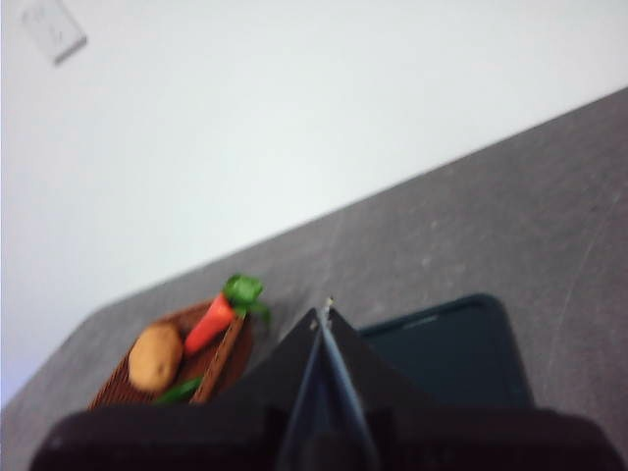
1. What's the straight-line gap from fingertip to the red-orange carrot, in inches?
17.0 in
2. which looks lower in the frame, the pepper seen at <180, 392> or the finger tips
the pepper seen at <180, 392>
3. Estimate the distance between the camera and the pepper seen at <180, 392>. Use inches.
20.5 in
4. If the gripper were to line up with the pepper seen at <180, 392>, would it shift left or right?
left
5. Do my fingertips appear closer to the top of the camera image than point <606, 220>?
no
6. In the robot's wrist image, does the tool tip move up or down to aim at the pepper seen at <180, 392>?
down
